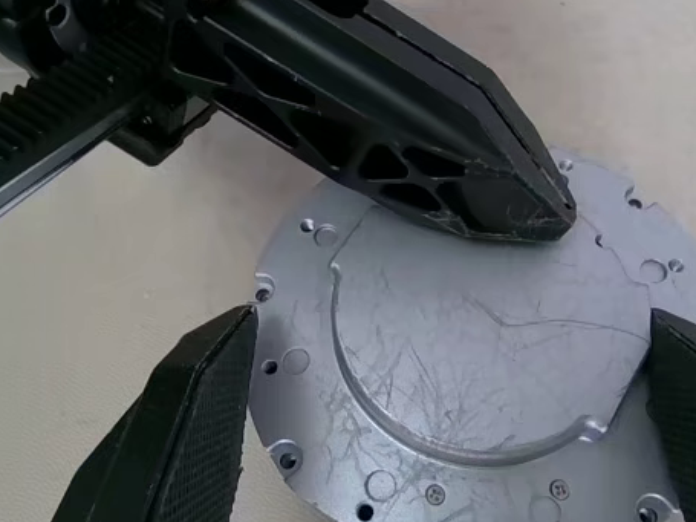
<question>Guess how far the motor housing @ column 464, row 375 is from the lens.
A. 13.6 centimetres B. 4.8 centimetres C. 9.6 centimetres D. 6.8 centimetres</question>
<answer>C. 9.6 centimetres</answer>
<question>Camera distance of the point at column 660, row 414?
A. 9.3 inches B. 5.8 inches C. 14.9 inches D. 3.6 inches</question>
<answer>D. 3.6 inches</answer>
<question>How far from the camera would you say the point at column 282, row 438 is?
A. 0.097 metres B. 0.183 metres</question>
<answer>A. 0.097 metres</answer>
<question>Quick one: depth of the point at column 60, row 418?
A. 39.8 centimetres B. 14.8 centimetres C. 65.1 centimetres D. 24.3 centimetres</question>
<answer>B. 14.8 centimetres</answer>
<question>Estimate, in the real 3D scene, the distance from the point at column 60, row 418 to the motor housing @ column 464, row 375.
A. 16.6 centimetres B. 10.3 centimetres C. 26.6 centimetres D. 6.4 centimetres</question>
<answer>B. 10.3 centimetres</answer>
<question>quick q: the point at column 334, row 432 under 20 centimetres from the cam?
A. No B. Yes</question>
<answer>B. Yes</answer>
